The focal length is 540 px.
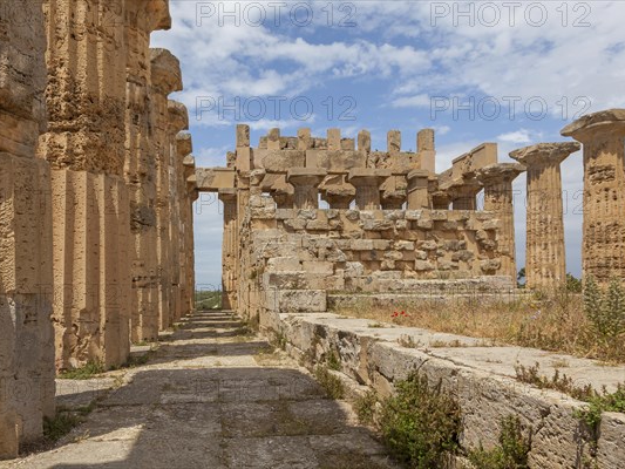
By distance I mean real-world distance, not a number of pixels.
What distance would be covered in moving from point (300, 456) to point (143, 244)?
788cm

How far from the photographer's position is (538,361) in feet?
11.5

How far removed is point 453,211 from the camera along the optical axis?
1454 centimetres

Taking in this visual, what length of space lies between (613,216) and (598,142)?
2037 millimetres

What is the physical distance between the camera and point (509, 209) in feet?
61.6

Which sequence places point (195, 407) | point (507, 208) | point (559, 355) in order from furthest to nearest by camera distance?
1. point (507, 208)
2. point (195, 407)
3. point (559, 355)

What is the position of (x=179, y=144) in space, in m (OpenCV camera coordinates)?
(-5.12, -3.46, 20.84)

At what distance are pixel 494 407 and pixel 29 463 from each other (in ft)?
10.6

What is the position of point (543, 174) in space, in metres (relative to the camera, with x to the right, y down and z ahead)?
(7.20, -1.88, 16.87)

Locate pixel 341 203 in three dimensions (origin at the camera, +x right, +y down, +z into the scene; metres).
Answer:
(1.43, -1.52, 26.35)

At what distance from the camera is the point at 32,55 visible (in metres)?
4.34

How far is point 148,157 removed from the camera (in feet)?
37.6

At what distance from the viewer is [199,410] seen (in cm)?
541

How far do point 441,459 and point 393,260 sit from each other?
10484 mm

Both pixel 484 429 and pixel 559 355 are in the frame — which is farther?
pixel 559 355

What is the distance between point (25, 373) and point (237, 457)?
1769 mm

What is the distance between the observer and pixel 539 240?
1715cm

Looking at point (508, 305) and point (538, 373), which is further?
point (508, 305)

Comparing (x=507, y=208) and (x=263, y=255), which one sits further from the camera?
(x=507, y=208)

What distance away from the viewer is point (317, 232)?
13.6m

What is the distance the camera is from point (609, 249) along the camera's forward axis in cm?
1465

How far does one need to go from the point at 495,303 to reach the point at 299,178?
36.0ft

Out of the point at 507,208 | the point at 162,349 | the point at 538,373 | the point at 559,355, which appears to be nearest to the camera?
the point at 538,373
